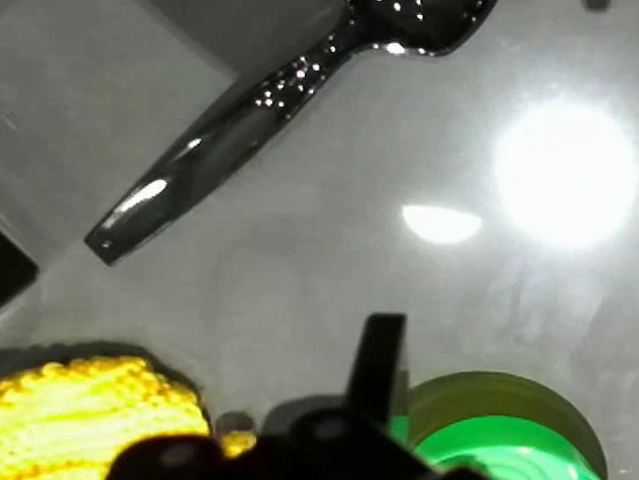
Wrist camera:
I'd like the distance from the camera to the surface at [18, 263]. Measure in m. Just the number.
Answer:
0.396
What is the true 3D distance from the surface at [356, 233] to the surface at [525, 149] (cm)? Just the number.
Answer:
8.2
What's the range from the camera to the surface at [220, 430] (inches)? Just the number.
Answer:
16.4
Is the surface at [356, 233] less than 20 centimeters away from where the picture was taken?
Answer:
No.
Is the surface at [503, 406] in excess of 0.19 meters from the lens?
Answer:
Yes.
